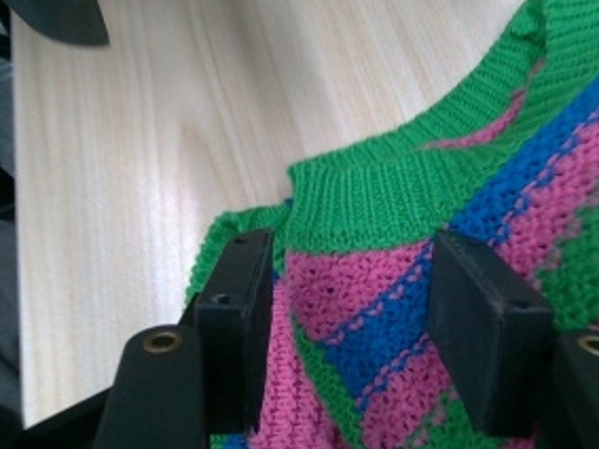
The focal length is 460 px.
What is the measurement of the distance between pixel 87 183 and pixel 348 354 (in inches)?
4.69

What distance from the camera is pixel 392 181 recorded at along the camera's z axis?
0.114 meters

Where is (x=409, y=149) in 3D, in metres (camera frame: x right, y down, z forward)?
(0.031, -0.021, 0.128)

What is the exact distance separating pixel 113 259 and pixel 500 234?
0.120 meters

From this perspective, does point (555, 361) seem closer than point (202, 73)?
Yes

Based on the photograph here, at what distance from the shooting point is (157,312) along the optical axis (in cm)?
14.3

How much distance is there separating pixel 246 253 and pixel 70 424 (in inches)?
1.56

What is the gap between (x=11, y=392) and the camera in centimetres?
24.0

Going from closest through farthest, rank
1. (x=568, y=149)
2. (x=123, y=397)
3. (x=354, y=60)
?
(x=123, y=397) < (x=568, y=149) < (x=354, y=60)

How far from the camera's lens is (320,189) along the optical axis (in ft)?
0.400

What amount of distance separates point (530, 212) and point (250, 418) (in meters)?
0.063

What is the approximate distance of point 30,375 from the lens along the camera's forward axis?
14.5 cm

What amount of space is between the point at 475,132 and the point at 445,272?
0.058 metres

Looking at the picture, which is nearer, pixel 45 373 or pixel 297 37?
pixel 45 373

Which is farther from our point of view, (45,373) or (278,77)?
(278,77)

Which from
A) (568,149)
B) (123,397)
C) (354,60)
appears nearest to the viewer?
(123,397)

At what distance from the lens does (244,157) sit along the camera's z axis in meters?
0.156

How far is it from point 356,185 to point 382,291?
0.105ft

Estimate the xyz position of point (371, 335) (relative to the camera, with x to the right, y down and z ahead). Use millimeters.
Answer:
(15, 23, 95)

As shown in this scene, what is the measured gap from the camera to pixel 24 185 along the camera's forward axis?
173 mm

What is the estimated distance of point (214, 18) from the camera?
0.182m

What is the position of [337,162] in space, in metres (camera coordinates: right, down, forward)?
(0.011, -0.018, 0.133)

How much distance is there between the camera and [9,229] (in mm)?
283
